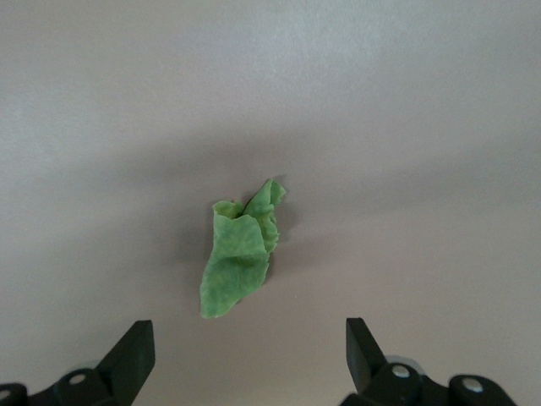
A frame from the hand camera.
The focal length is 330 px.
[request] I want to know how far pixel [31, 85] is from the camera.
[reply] 10.1 in.
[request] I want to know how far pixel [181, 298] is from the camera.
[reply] 12.5 in.
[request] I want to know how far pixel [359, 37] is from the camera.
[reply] 9.6 in.
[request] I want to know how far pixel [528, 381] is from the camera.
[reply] 13.7 in.
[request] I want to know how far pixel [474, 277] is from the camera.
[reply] 12.1 in.
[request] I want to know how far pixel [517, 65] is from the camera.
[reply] 9.8 in.
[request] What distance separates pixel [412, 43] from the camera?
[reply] 9.6 in.
